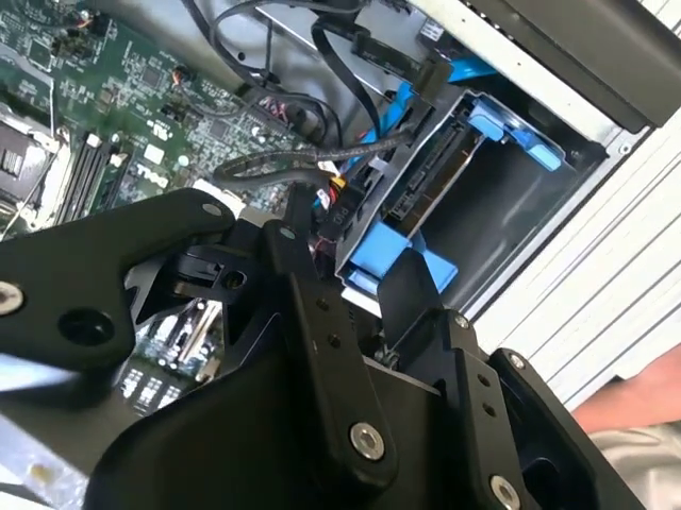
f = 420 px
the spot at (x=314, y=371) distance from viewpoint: 7.3 cm
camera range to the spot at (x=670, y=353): 48.3 cm
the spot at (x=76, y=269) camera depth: 7.3 cm
